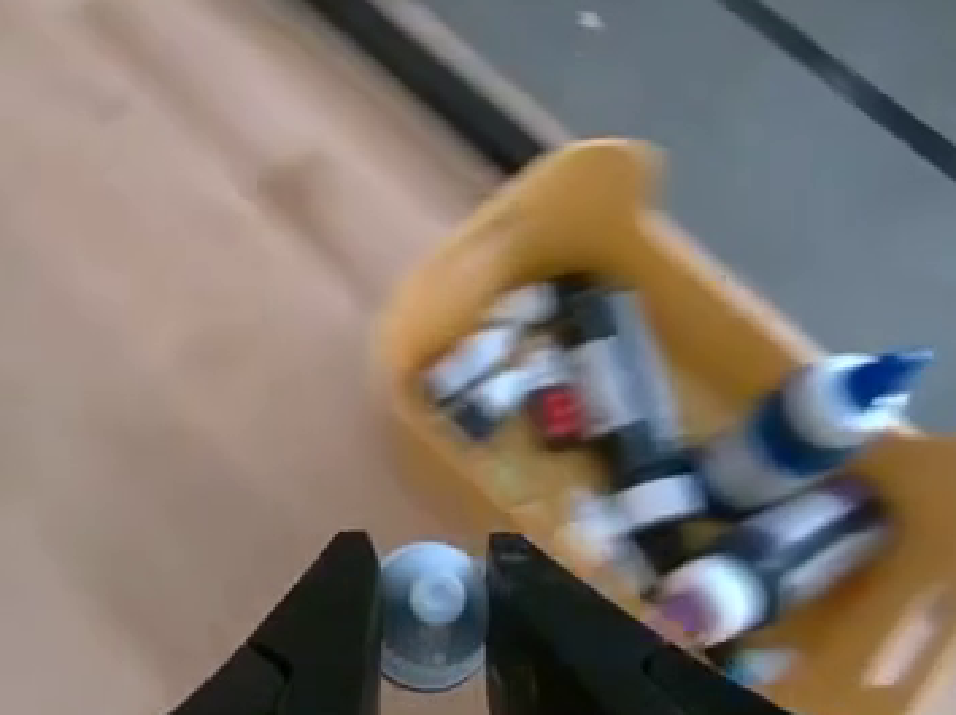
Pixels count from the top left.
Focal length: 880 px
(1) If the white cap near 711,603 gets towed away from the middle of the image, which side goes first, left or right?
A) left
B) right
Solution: B
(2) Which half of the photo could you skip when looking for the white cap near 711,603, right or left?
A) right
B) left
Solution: B
